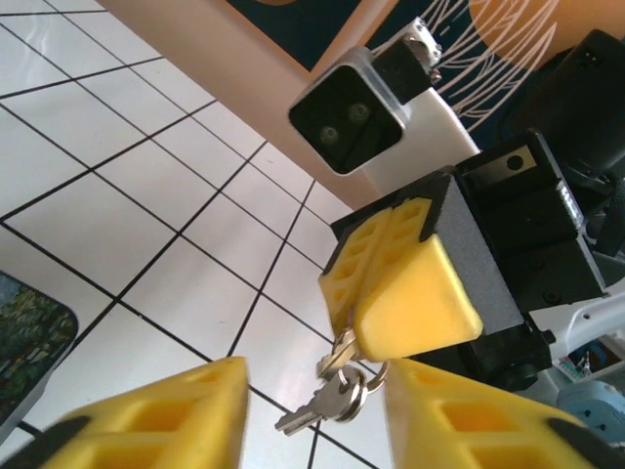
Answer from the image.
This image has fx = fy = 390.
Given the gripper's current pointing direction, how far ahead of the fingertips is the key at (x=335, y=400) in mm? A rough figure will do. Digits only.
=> 10
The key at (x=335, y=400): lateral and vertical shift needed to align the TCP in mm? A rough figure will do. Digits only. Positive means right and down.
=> 6, 19
